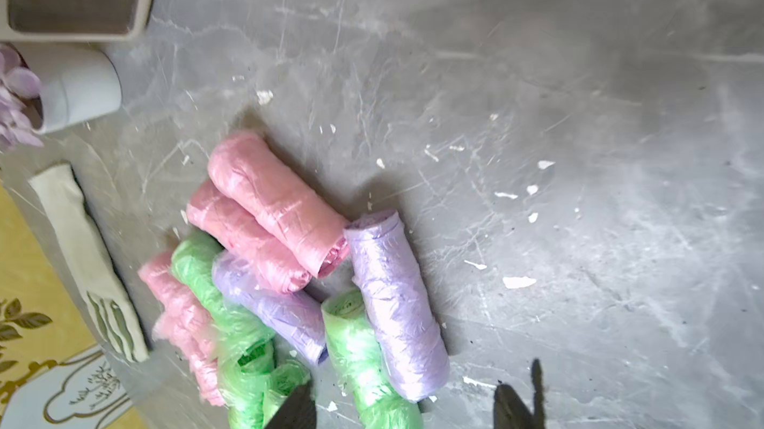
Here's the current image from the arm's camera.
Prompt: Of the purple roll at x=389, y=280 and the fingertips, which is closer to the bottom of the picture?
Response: The fingertips.

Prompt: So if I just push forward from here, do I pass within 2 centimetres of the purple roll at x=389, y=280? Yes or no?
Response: No.

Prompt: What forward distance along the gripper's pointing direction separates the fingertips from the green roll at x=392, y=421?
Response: About 8.3 centimetres.

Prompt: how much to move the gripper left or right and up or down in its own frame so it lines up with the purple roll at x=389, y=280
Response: Left: 0.4 centimetres; down: 3.6 centimetres.

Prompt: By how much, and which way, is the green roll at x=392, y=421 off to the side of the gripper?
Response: Left: 0.3 centimetres.

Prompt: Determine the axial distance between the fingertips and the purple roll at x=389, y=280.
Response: About 9.4 centimetres.

